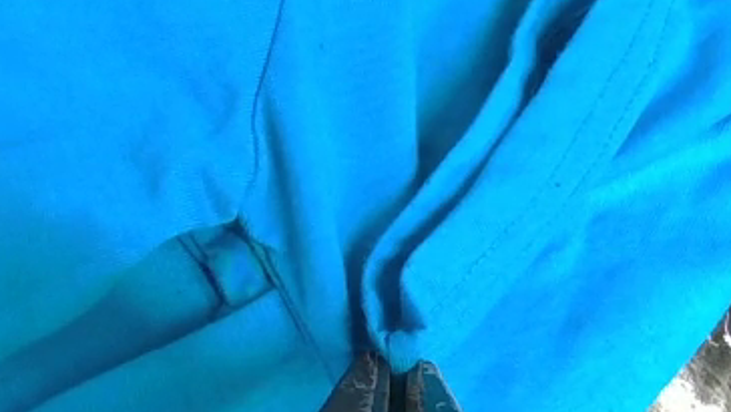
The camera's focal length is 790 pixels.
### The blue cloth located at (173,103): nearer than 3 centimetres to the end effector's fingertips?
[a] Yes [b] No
[b]

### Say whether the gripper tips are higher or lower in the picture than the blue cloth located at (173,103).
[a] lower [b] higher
[a]

